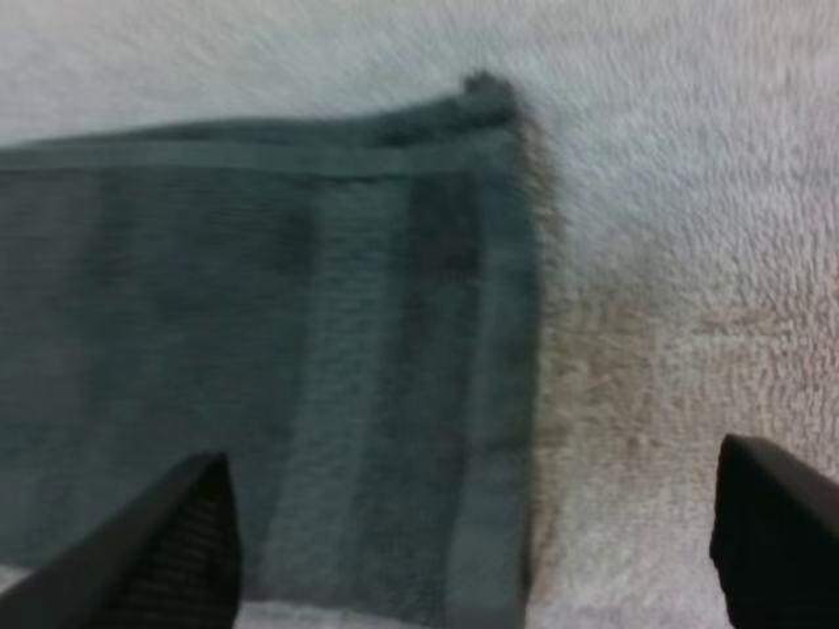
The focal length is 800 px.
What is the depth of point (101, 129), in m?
0.282
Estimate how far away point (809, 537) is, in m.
0.082
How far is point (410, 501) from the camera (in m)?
0.224
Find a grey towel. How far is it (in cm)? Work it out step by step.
Pixel: (298, 298)
Endpoints: (268, 121), (268, 596)
Apparent span = 596 - 121 = 475 px
Real span: about 14.6 cm
Distance = focal length * real span / apparent span = 800 * 14.6 / 475 = 24.6 cm
